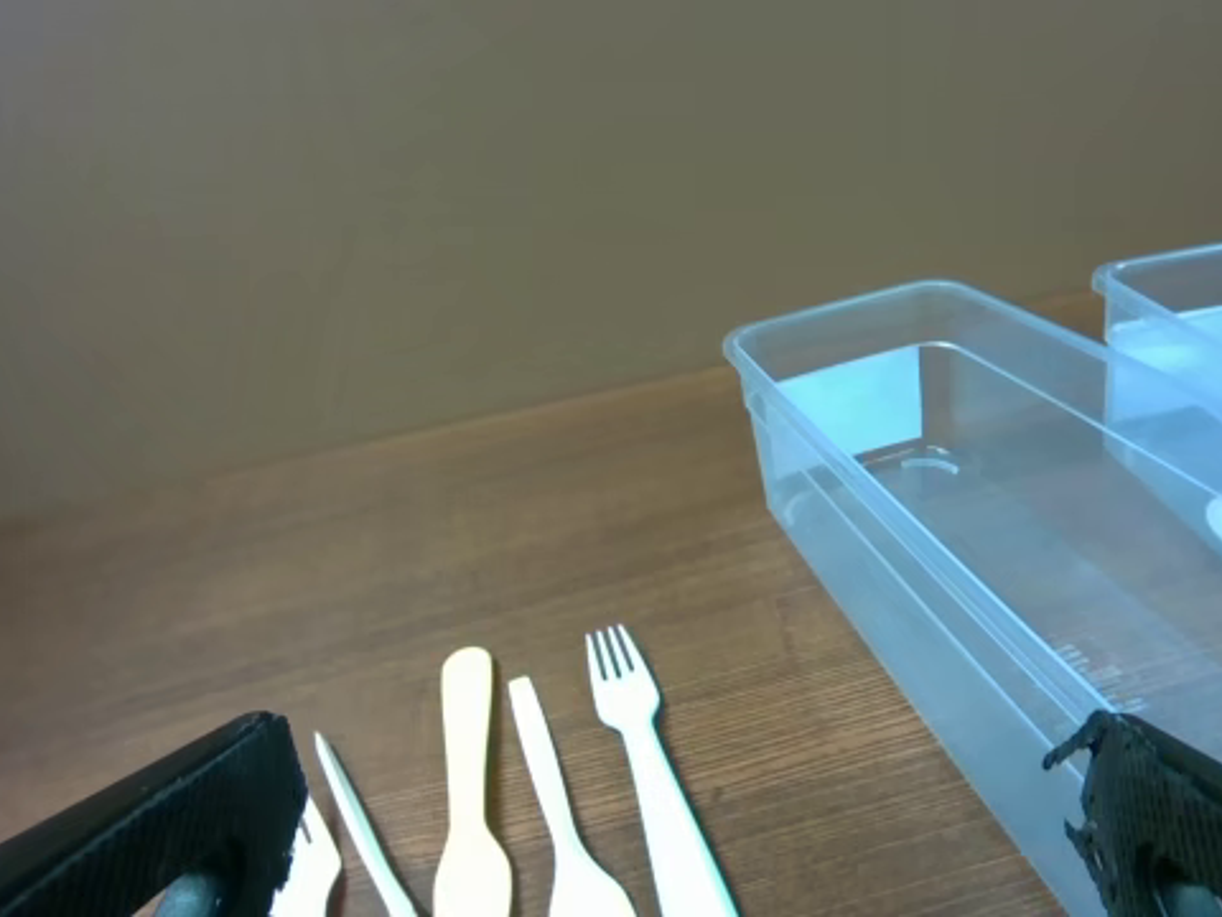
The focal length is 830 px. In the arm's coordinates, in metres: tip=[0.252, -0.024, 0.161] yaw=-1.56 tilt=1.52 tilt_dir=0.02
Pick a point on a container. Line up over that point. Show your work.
Container: at (1078, 556)
Where the gripper would land: below the image
Offset right in the image ~ 0.153 m
Offset up in the image ~ 0.246 m
Image right, in the arm's axes = (cos(yaw), sin(yaw)) = (cos(-1.56), sin(-1.56)) = (0.011, -1.000)
Image up, in the arm's axes = (-sin(yaw), cos(yaw)) = (1.000, 0.011)
Move = offset right * image right + offset up * image up = 0.153 * (0.011, -1.000) + 0.246 * (1.000, 0.011) = (0.248, -0.150) m
New position = tip + move = (0.252, -0.024) + (0.248, -0.150) = (0.500, -0.174) m
Length of the move = sqrt(0.248**2 + (-0.150)**2) = 0.290 m
Lined up to begin with (within 0.02 m)? 0.290 >= 0.02, so no
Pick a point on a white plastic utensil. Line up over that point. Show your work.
White plastic utensil: at (472, 874)
Where the gripper would land: below the image
Offset right in the image ~ -0.104 m
Offset up in the image ~ 0.112 m
Image right, in the arm's axes = (cos(yaw), sin(yaw)) = (cos(-1.56), sin(-1.56)) = (0.011, -1.000)
Image up, in the arm's axes = (-sin(yaw), cos(yaw)) = (1.000, 0.011)
Move = offset right * image right + offset up * image up = -0.104 * (0.011, -1.000) + 0.112 * (1.000, 0.011) = (0.111, 0.105) m
New position = tip + move = (0.252, -0.024) + (0.111, 0.105) = (0.363, 0.081) m
Length of the move = sqrt(0.111**2 + 0.105**2) = 0.153 m
Lined up to begin with (within 0.02 m)? 0.153 >= 0.02, so no
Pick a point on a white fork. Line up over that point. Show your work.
White fork: at (619, 678)
Where the gripper would land: below the image
Offset right in the image ~ -0.060 m
Offset up in the image ~ 0.202 m
Image right, in the arm's axes = (cos(yaw), sin(yaw)) = (cos(-1.56), sin(-1.56)) = (0.011, -1.000)
Image up, in the arm's axes = (-sin(yaw), cos(yaw)) = (1.000, 0.011)
Move = offset right * image right + offset up * image up = -0.060 * (0.011, -1.000) + 0.202 * (1.000, 0.011) = (0.201, 0.062) m
New position = tip + move = (0.252, -0.024) + (0.201, 0.062) = (0.453, 0.038) m
Length of the move = sqrt(0.201**2 + 0.062**2) = 0.210 m
Lined up to begin with (within 0.02 m)? 0.210 >= 0.02, so no
